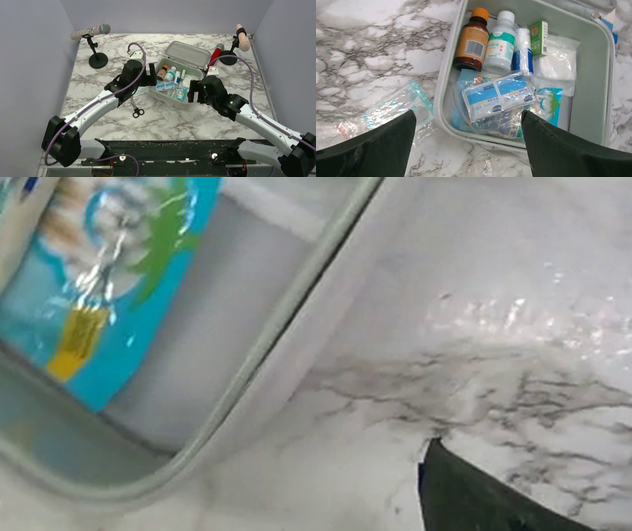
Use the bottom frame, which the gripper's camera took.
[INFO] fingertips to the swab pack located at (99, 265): 5.3 inches
